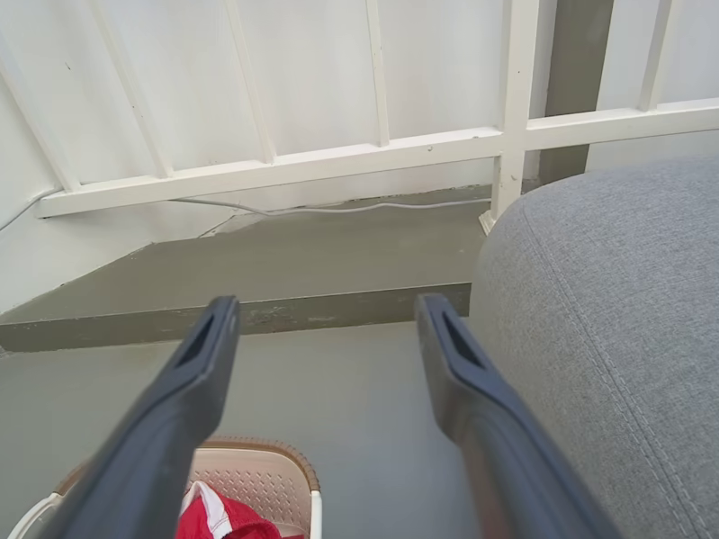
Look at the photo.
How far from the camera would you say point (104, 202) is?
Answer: 76.7 cm
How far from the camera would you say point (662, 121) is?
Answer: 69.8 cm
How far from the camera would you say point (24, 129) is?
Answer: 71.2 cm
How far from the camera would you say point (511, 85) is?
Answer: 67.1 cm
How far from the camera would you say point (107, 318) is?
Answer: 75.8 cm
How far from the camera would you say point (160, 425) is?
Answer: 7.0 cm
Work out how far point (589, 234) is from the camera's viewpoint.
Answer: 33.7 cm
